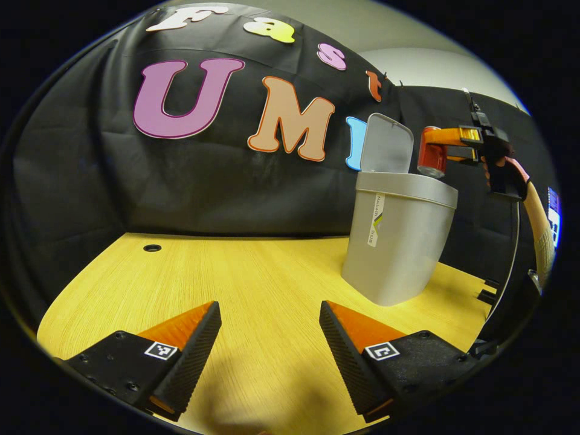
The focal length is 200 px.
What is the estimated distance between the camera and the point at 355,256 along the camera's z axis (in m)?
0.398

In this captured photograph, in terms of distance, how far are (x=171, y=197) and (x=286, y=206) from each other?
0.362 meters

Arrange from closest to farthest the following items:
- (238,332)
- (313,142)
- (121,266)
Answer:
(238,332) < (121,266) < (313,142)

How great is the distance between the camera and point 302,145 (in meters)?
0.600

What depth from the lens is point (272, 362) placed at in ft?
0.558

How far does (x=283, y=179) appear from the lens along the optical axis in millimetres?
609

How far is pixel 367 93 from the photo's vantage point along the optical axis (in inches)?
27.16

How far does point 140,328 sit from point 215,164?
0.476 m

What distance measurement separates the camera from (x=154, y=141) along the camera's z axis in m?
0.385

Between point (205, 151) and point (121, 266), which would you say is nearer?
point (121, 266)

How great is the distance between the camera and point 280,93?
1.616 feet

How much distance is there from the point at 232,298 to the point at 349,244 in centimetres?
27.7

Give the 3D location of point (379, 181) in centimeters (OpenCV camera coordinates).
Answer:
(17.0, -7.7, 33.1)

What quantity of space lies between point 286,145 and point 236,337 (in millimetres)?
572

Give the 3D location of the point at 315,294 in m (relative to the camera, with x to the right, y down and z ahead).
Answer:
(0.054, 0.172, 0.354)

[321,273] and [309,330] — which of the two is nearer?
[309,330]

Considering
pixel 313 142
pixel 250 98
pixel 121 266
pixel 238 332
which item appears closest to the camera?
pixel 238 332

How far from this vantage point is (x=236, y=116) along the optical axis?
1.504 ft

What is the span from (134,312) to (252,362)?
0.644 ft

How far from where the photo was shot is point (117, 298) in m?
0.197

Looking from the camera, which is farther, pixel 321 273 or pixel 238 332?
pixel 321 273

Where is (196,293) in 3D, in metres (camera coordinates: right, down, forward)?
(-0.163, 0.155, 0.290)

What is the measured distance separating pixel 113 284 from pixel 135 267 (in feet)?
0.289
